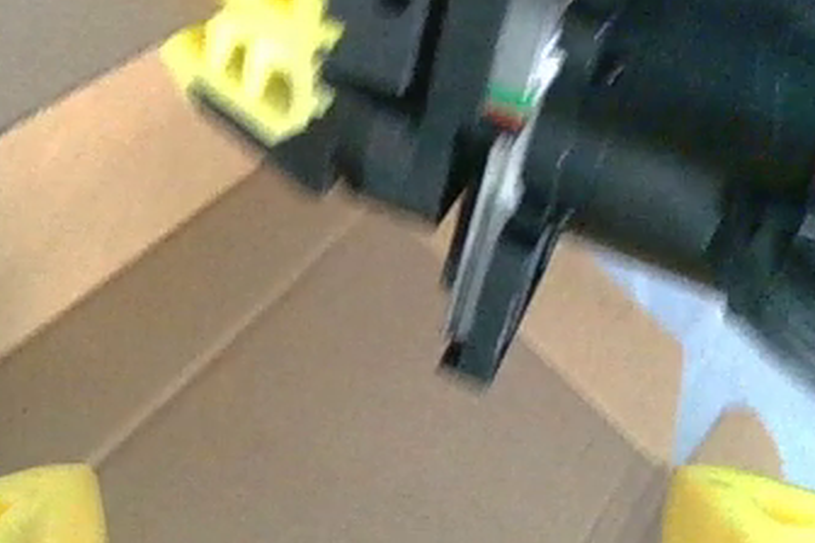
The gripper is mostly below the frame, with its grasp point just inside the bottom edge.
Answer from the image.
**In the direction the fingers point, how far is the box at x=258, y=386 ahead of the jaws?
(A) 33.7 cm (B) 68.5 cm (C) 16.6 cm (D) 139.4 cm**
C

**do i go right to grab the box?
(A) No (B) Yes**
A

